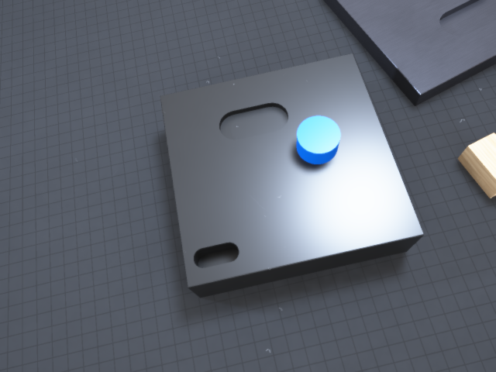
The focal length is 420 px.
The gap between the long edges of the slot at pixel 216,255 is 1.4 cm.
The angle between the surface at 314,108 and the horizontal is 0°.
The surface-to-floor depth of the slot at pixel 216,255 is 1.7 cm.
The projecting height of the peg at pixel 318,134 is 1.7 cm.
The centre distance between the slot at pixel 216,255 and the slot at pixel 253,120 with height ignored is 10.6 cm.
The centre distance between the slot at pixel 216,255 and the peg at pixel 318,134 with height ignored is 10.7 cm.
